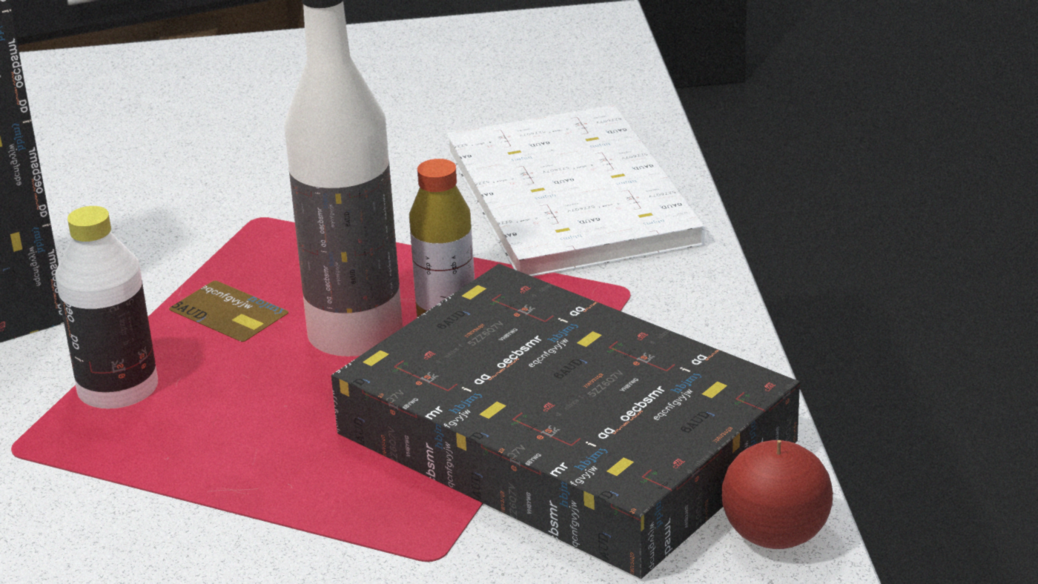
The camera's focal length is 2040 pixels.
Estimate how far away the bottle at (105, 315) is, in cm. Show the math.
Physical span ≈ 15.7 cm
Edge pixels: (86, 206), (121, 407)
Span in pixels = √((121 - 86)² + (407 - 206)²) = 204 px
Distance from the camera = focal length × physical span / span in pixels = 2040 × 15.7 / 204 = 157.0 cm
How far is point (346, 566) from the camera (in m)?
1.374
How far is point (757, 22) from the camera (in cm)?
364.2
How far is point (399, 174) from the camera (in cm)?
183.8
